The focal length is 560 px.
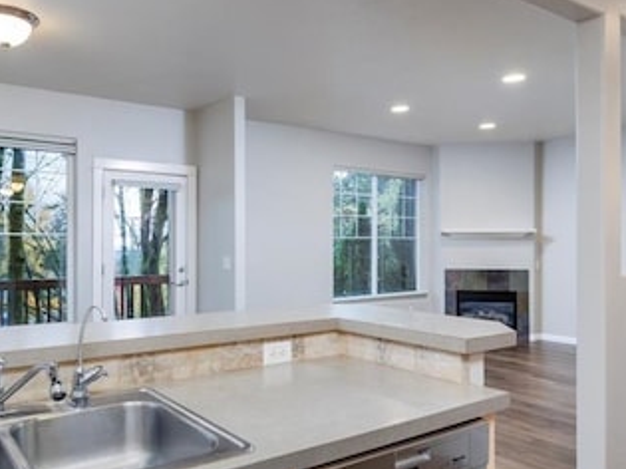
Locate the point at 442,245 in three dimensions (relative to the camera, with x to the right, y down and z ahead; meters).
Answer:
(1.67, 0.16, 7.78)

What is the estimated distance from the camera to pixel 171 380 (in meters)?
1.62

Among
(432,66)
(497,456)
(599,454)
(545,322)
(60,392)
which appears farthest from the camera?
(545,322)

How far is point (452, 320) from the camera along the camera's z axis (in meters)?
1.93

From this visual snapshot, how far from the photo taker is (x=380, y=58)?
13.2ft

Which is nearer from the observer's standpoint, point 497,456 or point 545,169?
point 497,456

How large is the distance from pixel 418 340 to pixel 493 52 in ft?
9.29

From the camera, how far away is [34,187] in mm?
4618

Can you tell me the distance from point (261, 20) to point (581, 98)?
1.72 metres

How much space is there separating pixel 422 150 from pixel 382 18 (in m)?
4.54

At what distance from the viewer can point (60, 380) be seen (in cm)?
140

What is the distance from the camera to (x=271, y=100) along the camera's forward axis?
202 inches

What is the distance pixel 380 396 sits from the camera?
1.50 metres

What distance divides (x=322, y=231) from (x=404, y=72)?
2.51 m

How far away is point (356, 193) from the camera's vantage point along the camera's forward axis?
280 inches

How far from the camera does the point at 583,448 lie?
283 centimetres

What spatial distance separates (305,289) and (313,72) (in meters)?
2.71

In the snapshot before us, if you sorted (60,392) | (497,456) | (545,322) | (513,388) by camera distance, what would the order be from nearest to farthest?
(60,392)
(497,456)
(513,388)
(545,322)

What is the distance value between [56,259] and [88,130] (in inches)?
46.2

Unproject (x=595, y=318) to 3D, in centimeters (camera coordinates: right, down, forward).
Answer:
(129, 40, 278)

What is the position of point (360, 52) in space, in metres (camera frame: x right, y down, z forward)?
(0.29, -1.21, 3.89)

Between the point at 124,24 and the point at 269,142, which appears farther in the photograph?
the point at 269,142

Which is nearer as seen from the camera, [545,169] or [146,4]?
[146,4]
